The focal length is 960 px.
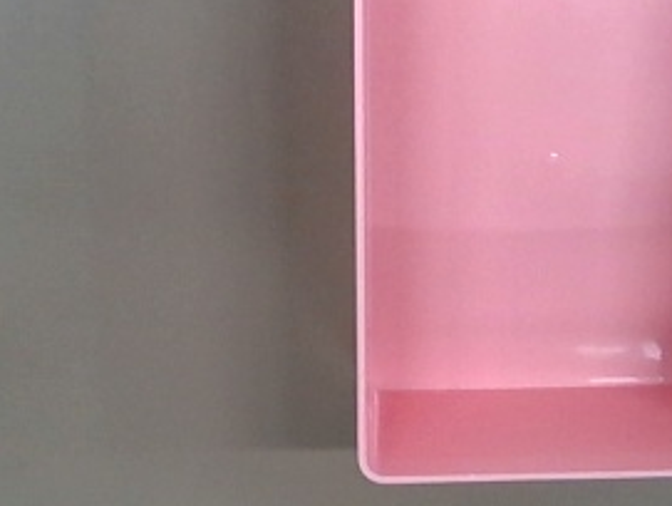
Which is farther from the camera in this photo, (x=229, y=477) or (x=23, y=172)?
(x=229, y=477)

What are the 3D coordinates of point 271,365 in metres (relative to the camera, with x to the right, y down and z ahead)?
(-0.042, 0.073, 0.617)

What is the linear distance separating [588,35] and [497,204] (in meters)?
0.112

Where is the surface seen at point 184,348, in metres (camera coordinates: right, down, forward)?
(-0.097, 0.061, 0.612)

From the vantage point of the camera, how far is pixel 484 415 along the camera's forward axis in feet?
1.936

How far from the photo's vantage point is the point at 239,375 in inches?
24.33

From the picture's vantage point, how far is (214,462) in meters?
0.636

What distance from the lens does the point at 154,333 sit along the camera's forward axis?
1.999ft

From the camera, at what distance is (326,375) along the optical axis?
61.9 centimetres

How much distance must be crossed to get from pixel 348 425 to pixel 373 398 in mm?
82

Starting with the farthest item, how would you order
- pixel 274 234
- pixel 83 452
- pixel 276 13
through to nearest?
pixel 83 452, pixel 274 234, pixel 276 13

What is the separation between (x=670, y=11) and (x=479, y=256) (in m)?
0.181

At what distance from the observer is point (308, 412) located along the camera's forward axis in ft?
2.055

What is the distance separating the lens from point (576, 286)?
1.981 ft

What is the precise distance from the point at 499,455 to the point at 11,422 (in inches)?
12.45

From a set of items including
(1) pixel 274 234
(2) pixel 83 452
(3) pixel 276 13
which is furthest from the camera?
(2) pixel 83 452

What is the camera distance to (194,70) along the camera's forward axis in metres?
0.563

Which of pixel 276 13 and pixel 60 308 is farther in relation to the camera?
pixel 60 308

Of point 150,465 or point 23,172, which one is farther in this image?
point 150,465

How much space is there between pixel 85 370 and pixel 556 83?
1.128ft

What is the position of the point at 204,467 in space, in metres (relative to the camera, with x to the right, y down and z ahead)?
(-0.087, 0.143, 0.637)

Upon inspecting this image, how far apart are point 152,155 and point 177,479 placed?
22.0 cm

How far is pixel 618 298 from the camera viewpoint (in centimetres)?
60.7
